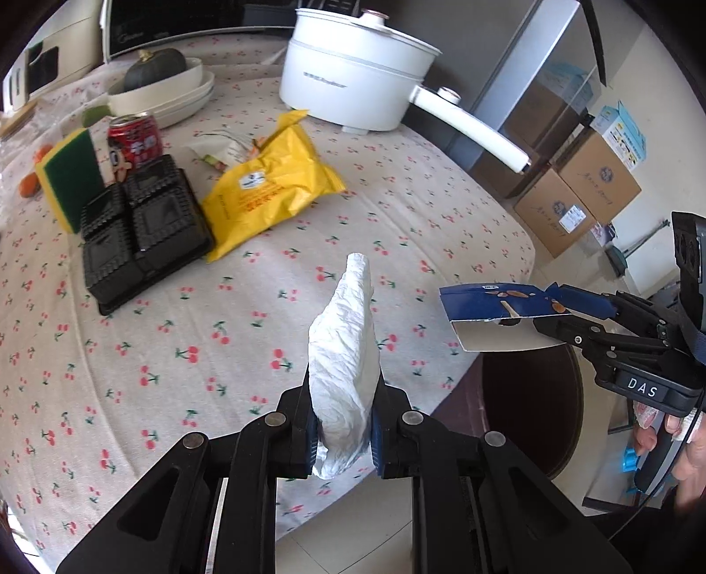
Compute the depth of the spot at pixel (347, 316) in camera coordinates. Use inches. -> 3.9
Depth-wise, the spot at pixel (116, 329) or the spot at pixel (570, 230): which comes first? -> spot at pixel (116, 329)
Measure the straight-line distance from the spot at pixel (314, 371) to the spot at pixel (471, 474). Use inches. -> 2.5
